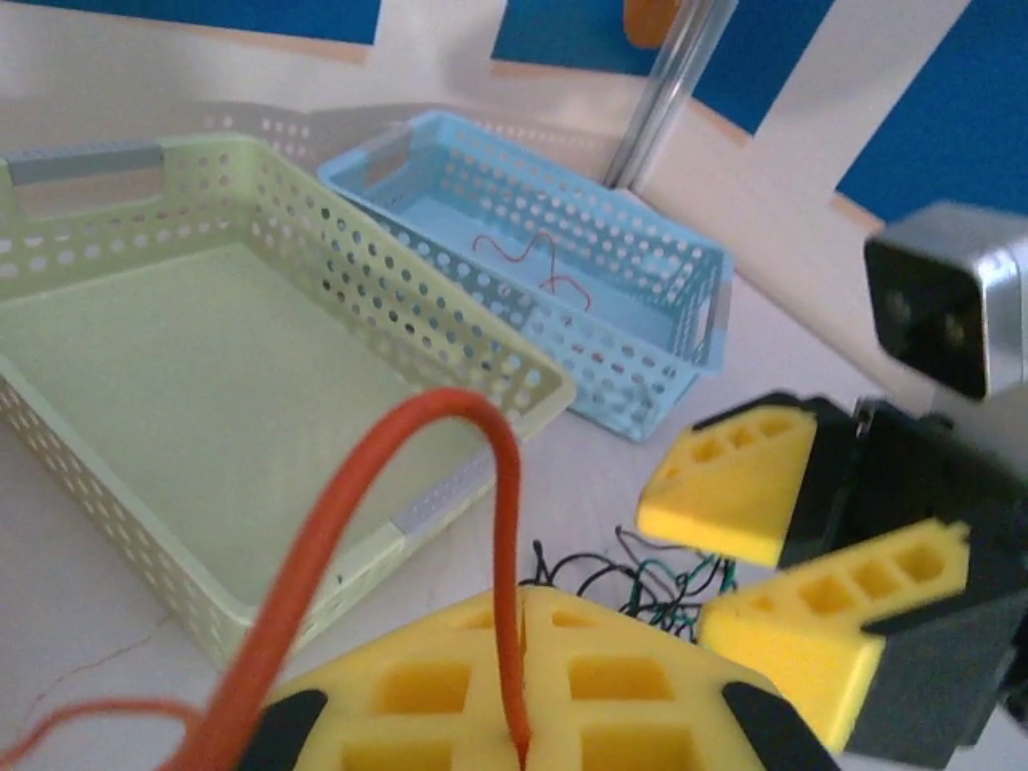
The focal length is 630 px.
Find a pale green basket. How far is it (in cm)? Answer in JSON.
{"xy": [209, 333], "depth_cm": 38.7}
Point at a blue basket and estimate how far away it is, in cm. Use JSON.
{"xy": [612, 288], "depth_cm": 59.2}
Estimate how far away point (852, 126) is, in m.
0.633
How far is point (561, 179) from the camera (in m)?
0.558
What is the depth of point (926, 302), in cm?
16.4
